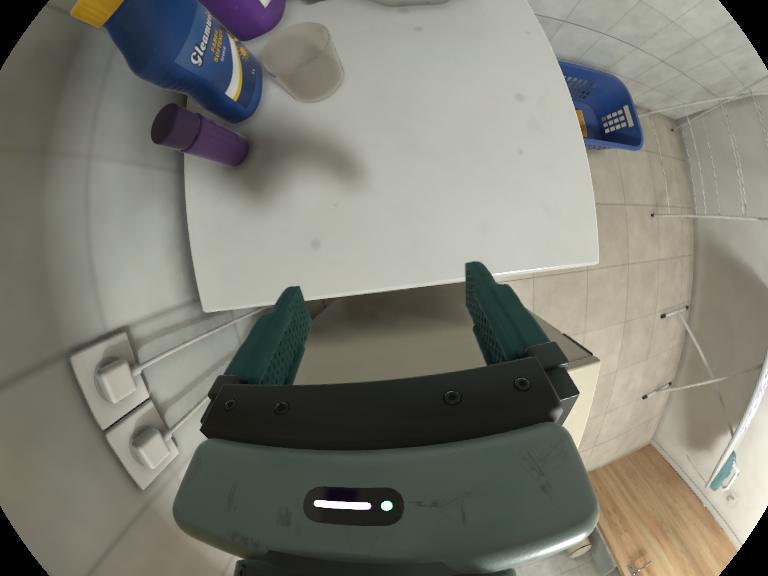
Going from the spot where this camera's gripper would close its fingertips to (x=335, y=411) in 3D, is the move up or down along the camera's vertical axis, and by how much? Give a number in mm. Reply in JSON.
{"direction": "down", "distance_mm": 26}

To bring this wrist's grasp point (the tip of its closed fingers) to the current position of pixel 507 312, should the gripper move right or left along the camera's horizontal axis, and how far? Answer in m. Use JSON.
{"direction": "right", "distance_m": 0.048}

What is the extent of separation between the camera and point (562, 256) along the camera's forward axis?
0.876 ft

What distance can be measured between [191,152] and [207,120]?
3.7cm

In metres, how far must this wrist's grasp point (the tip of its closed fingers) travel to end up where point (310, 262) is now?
0.168

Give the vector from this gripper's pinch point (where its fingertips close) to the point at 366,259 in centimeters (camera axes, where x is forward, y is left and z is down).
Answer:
(13.5, 1.9, -3.5)

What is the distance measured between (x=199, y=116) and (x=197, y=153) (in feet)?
0.132

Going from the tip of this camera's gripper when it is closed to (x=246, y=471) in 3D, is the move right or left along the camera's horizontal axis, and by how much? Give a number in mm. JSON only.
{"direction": "left", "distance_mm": 30}

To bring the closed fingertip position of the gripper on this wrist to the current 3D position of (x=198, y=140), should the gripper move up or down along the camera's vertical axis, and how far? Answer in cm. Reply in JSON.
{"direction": "up", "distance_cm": 14.8}

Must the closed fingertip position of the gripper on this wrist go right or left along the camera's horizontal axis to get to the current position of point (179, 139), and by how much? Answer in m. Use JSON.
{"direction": "left", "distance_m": 0.188}

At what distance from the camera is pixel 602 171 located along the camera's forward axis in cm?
94.6

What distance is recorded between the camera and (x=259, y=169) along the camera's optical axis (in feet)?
0.912

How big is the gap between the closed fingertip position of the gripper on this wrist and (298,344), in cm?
5.6

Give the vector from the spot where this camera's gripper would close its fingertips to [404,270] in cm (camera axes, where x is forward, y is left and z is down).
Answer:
(13.4, -2.2, -2.3)

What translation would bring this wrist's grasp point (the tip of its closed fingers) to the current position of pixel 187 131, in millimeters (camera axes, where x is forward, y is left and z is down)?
(14, 181, -148)

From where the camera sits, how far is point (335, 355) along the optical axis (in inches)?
19.03

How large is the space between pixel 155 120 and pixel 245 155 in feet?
0.427

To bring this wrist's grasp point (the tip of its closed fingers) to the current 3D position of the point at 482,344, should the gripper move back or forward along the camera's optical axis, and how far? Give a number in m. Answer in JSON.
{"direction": "back", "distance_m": 0.037}

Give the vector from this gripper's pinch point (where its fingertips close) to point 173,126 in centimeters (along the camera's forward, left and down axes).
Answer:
(-0.4, 18.3, -14.5)

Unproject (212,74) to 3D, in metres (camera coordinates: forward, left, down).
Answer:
(0.165, 0.172, -0.214)
